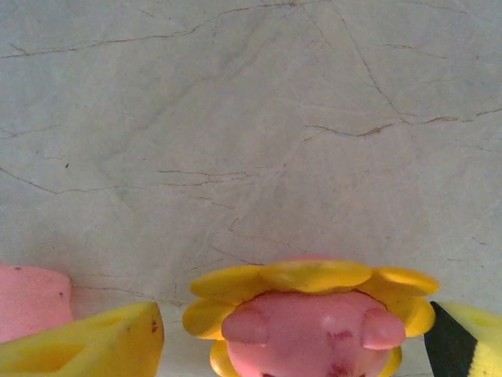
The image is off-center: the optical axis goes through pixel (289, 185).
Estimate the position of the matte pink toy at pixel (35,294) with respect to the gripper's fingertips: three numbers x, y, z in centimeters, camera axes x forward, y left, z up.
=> (1.1, 7.5, 0.3)
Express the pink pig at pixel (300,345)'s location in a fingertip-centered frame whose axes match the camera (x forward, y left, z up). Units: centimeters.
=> (-2.0, -0.1, 0.3)
